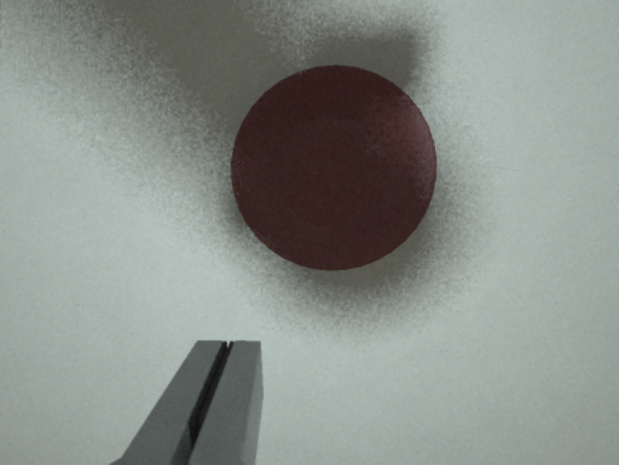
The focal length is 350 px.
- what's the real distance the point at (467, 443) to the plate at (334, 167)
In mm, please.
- Best guess: 346 mm.
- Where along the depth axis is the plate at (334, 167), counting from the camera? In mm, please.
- The plate at (334, 167) sits about 296 mm away.
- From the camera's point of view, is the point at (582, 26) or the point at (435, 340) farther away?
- I'd go with the point at (435, 340).
